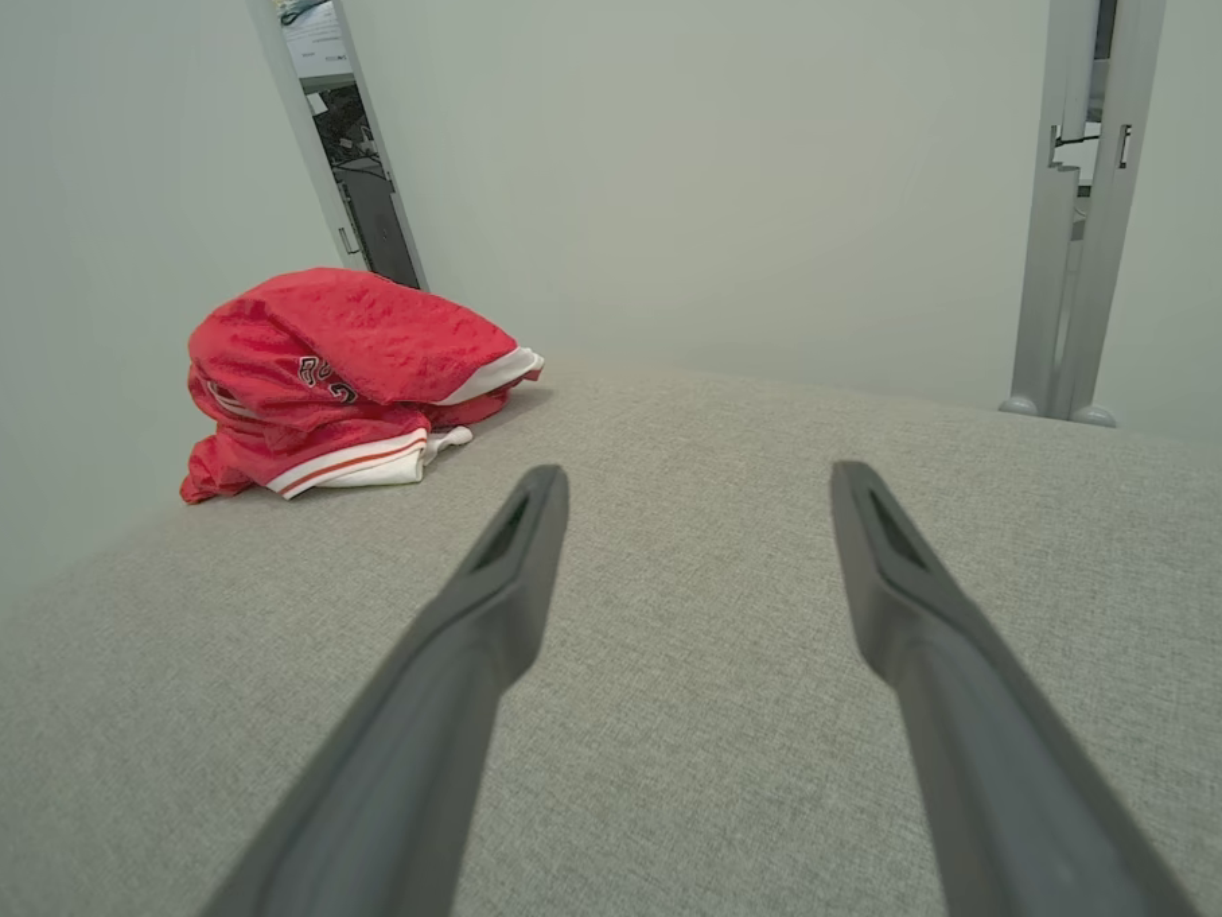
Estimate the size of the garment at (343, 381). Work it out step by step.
True span ≈ 24.1 cm
Edge pixels: (189, 389), (539, 371)
Span in the image = sqrt((539 - 189)^2 + (389 - 371)^2) = 350 px
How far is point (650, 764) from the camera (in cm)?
23.2
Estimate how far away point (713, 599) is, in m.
0.293
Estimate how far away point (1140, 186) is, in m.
0.550
